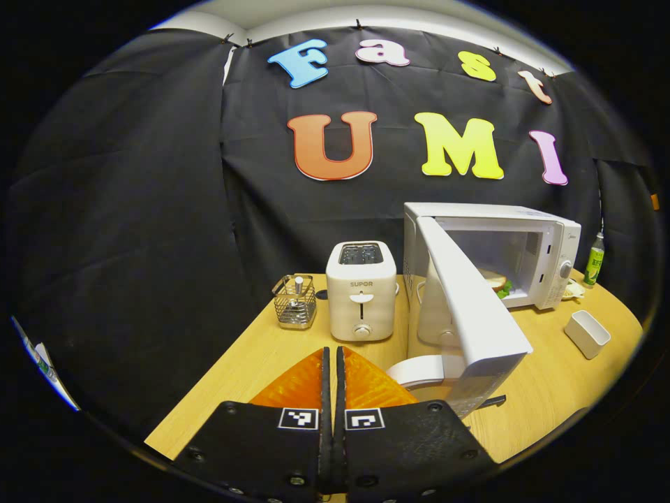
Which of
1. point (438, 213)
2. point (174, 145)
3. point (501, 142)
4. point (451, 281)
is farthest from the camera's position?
point (501, 142)

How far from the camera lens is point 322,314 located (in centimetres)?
49.7

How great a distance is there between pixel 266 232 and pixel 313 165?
1.050 feet

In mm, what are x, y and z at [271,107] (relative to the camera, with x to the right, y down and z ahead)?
(-249, -629, 664)

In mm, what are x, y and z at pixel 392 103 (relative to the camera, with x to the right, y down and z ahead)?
(214, -644, 653)

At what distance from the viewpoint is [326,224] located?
78.2 cm

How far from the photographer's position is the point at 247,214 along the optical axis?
0.769 metres

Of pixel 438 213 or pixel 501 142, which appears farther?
pixel 501 142

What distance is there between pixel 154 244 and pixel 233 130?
1.814 feet

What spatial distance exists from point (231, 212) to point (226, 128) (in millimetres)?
392

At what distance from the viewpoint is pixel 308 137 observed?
27.64 inches

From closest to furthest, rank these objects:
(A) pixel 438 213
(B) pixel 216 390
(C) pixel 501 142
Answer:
1. (B) pixel 216 390
2. (A) pixel 438 213
3. (C) pixel 501 142

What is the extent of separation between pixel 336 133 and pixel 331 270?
61.0cm

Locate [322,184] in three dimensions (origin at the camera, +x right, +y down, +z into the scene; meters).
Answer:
(-0.046, -0.263, 0.744)

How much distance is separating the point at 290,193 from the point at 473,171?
0.702m

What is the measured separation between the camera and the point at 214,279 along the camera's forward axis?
0.700 metres

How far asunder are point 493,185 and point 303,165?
0.735 meters

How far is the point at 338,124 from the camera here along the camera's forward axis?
689 mm

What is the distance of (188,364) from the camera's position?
561mm

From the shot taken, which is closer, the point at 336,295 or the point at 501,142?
the point at 336,295

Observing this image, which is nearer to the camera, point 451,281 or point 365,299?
point 451,281

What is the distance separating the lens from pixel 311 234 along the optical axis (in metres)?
0.790

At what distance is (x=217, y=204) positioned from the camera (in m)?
0.695
